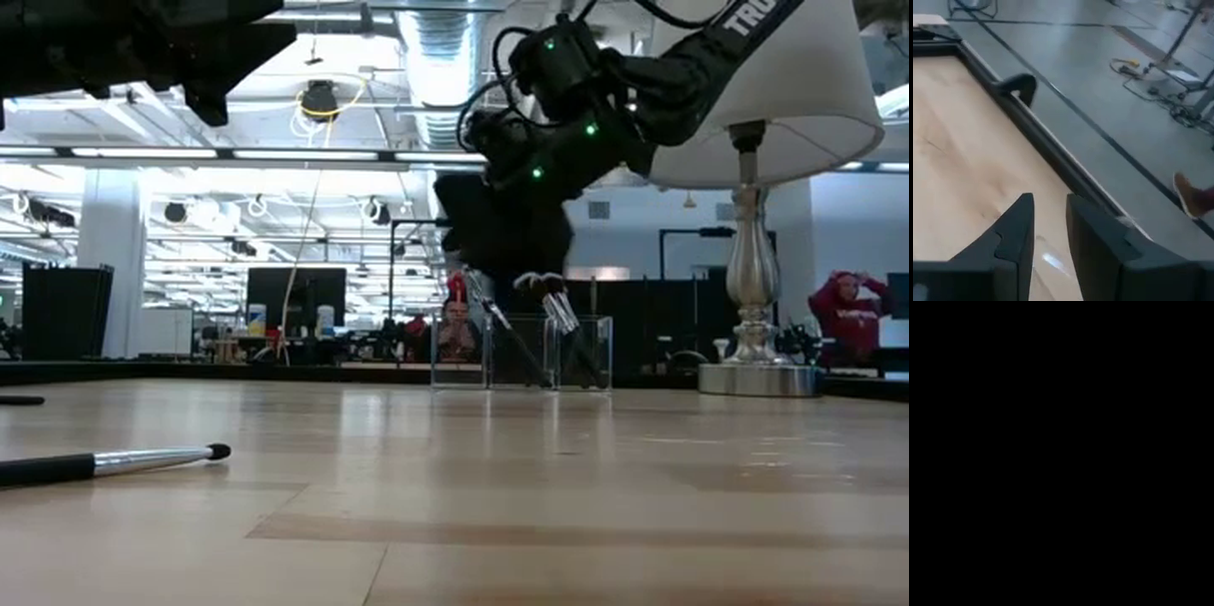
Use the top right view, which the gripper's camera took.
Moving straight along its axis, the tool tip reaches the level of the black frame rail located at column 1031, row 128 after 26.5 centimeters.
